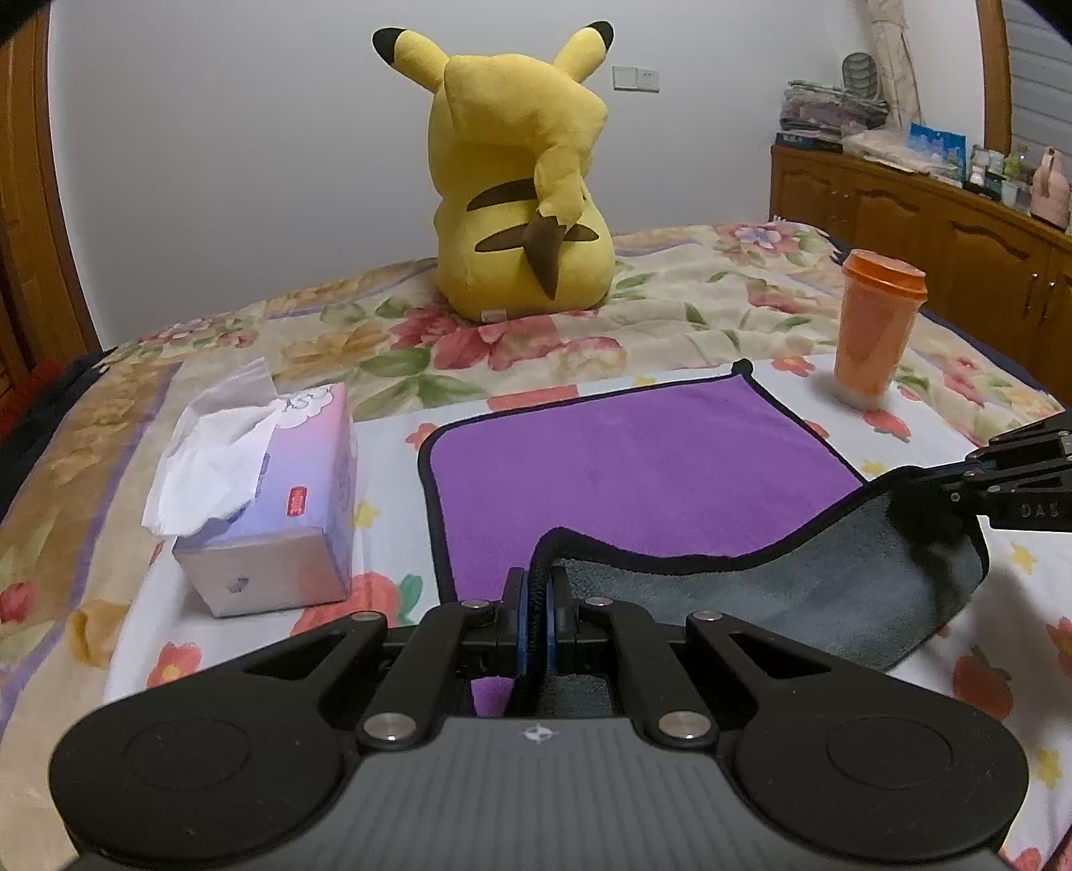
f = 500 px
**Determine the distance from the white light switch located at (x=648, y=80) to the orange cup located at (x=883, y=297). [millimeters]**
1508 mm

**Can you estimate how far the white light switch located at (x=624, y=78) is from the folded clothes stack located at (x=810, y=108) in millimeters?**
708 mm

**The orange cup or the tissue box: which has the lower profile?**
the tissue box

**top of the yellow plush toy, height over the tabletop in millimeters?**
392 mm

